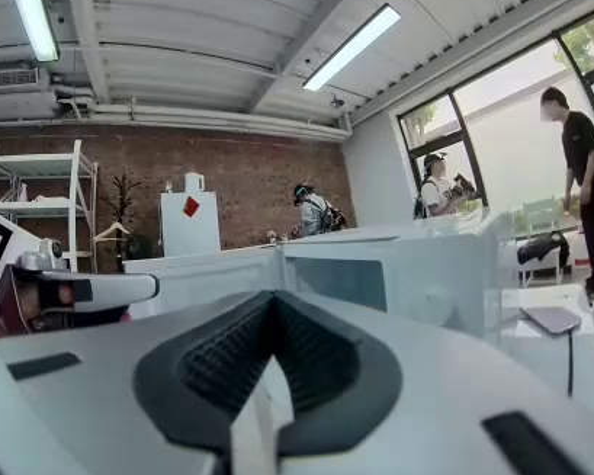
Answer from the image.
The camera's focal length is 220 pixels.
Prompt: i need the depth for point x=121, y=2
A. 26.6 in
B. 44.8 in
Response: A. 26.6 in

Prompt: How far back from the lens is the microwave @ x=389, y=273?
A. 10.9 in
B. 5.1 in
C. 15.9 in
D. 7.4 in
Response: A. 10.9 in

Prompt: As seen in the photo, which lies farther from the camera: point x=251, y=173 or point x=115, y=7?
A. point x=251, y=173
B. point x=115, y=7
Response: A. point x=251, y=173

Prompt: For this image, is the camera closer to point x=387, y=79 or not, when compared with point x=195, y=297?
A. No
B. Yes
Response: A. No

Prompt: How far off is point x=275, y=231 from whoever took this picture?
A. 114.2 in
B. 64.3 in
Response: A. 114.2 in

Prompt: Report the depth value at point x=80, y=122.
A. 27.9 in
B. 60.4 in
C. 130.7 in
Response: B. 60.4 in

